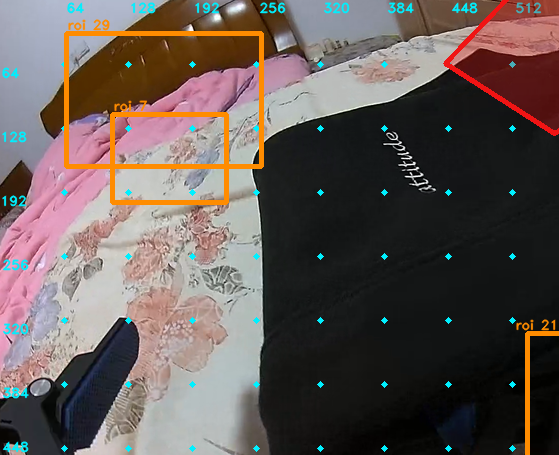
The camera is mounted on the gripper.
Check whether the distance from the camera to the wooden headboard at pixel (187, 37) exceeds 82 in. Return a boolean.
False
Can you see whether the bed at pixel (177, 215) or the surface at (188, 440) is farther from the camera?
bed at pixel (177, 215)
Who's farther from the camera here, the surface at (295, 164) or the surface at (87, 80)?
surface at (87, 80)
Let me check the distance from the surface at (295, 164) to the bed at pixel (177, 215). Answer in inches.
7.1
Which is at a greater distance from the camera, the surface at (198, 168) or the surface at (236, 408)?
surface at (198, 168)
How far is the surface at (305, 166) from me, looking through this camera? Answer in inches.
6.8
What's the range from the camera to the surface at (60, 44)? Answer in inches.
57.1
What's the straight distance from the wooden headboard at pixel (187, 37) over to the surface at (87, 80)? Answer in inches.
29.5
